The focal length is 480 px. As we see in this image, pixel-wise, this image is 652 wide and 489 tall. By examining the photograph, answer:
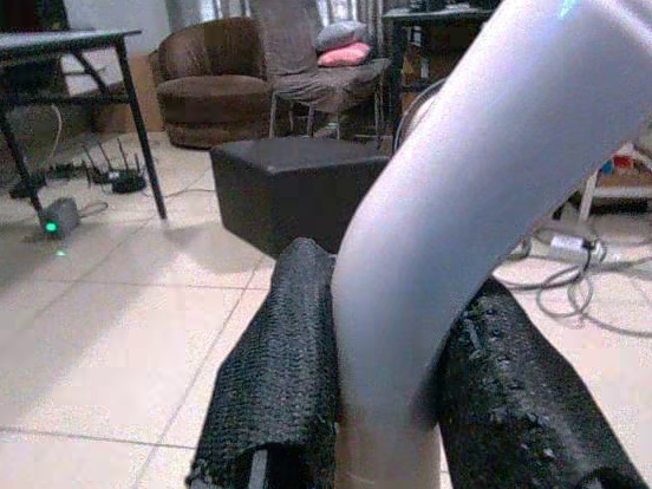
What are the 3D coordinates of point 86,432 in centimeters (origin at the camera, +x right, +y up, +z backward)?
(-43.3, -34.1, -88.1)

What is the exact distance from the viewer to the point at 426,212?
0.064 metres

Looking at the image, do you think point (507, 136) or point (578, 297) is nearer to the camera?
point (507, 136)

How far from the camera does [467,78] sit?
6.4 centimetres

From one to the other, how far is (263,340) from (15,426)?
105.7 centimetres

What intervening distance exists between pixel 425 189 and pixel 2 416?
1110 mm

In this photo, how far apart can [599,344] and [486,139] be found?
1.109m

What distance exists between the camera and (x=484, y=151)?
6.1 cm

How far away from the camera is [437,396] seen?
74 mm

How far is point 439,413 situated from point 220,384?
0.112 feet

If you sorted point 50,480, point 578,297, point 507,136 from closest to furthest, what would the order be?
point 507,136 < point 50,480 < point 578,297

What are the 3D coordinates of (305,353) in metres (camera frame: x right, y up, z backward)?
(-0.003, -0.014, -0.062)

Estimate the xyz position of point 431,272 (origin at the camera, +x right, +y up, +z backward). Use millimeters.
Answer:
(14, -4, -65)

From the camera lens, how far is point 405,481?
8.3 centimetres

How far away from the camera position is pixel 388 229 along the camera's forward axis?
6.7 centimetres

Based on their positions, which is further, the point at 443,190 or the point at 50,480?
the point at 50,480

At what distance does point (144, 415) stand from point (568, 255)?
110.5 cm

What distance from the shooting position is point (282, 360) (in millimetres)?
60

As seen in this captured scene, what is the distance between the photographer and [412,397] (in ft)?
0.241

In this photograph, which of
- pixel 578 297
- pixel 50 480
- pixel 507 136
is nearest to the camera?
pixel 507 136

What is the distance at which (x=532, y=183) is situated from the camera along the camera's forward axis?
62 mm

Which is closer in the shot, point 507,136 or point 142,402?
point 507,136
